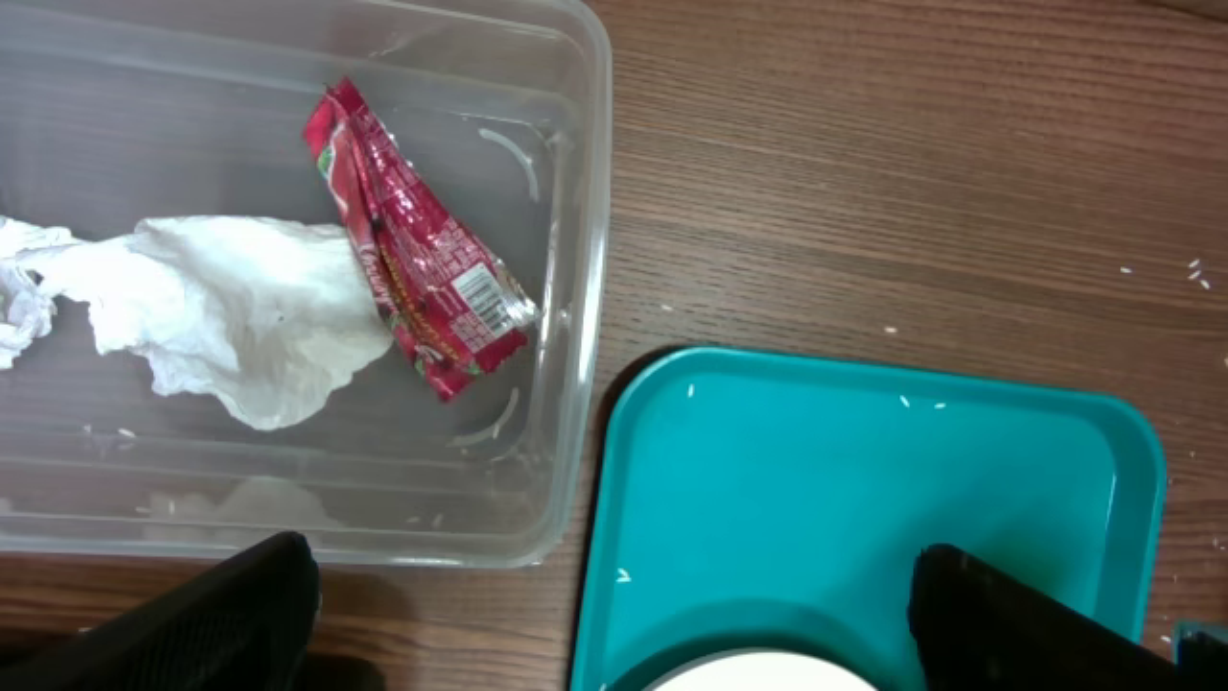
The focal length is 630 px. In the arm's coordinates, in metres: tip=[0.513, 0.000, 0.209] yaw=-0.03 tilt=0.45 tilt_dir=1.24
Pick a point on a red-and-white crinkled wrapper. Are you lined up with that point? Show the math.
Red-and-white crinkled wrapper: pixel (457, 309)
Going straight down, the gripper lands at: (564, 441)
Gap right in the image ~ -0.042 m
Gap up in the image ~ 0.046 m
Image right, in the arm's axes = (cos(yaw), sin(yaw)) = (cos(-0.03), sin(-0.03)) = (1.000, -0.030)
Image up, in the arm's axes = (-sin(yaw), cos(yaw)) = (0.030, 1.000)
Move = gap right * image right + gap up * image up = -0.042 * (1.000, -0.030) + 0.046 * (0.030, 1.000) = (-0.041, 0.047) m
Target = tip + move = (0.513, 0.000) + (-0.041, 0.047) = (0.472, 0.047) m
Length of the move = sqrt((-0.041)**2 + 0.047**2) = 0.062 m
Lined up (within 0.02 m)? 0.062 >= 0.02, so no
